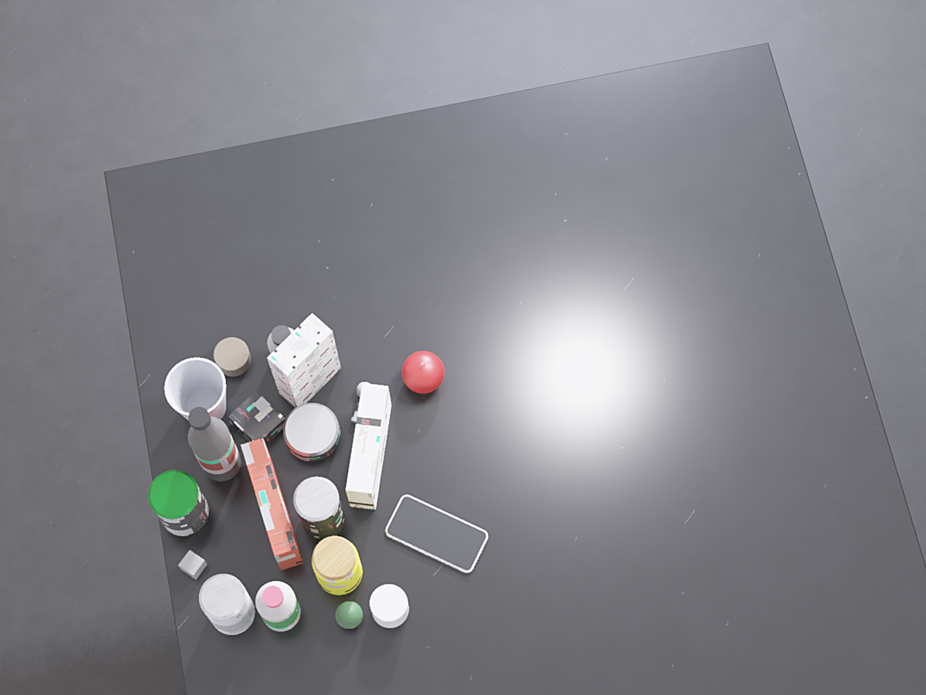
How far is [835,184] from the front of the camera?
365.1 centimetres

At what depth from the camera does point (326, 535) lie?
2709 mm

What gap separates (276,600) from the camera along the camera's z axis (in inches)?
101.86

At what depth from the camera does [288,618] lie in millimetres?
2628

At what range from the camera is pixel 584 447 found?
109.39 inches

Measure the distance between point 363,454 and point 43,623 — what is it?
3.287 feet

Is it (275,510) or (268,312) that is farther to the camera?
(268,312)

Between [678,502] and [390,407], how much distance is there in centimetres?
46.2

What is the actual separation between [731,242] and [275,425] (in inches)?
30.59

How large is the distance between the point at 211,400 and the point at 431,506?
1.253ft

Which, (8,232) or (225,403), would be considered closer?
(225,403)

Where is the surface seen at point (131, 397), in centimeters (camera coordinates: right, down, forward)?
(-64.1, 9.6, 352.0)

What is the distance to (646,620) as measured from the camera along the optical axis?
2.688m

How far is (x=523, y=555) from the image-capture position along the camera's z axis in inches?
107.21

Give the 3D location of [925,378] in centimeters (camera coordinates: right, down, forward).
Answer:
(89.3, 6.0, 351.0)

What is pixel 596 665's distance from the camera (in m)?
2.666

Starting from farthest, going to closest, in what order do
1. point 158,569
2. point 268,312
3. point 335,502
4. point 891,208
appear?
point 891,208 > point 158,569 > point 268,312 > point 335,502
